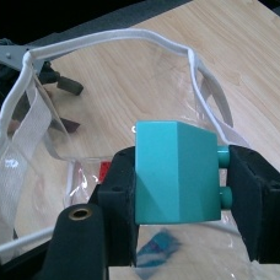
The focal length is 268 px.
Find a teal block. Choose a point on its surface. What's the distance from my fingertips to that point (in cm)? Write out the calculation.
Where the fingertips would meet: at (184, 162), depth ≈ 11.2 cm
Teal block: at (177, 172), depth ≈ 8.5 cm
Forward = object depth - fingertip depth = 8.5 - 11.2 = -2.7 cm
Right of the fingertips ≈ -0.4 cm
Down from the fingertips ≈ 0.1 cm
Total distance = sqrt(forward^2 + right^2 + down^2) = sqrt((-2.7)^2 + (-0.4)^2 + 0.1^2) = 2.7 cm
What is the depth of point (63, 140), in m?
0.432
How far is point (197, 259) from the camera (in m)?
0.331
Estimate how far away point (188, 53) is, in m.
0.222
